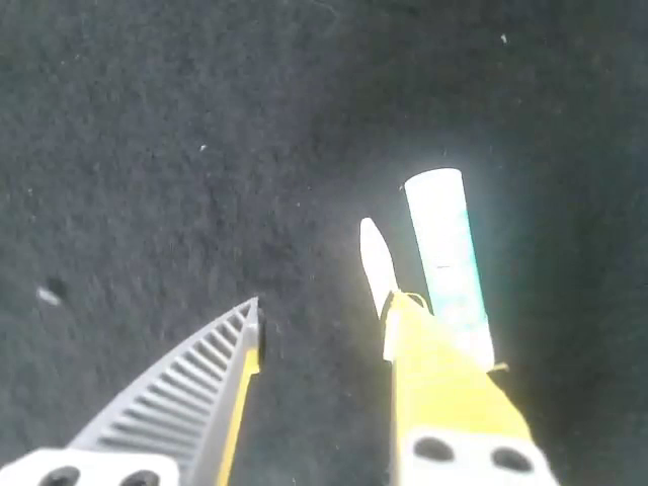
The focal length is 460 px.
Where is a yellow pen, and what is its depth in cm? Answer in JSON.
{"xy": [376, 261], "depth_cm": 18.5}
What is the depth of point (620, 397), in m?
0.206
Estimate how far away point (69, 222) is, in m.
0.181
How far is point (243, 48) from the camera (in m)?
0.158
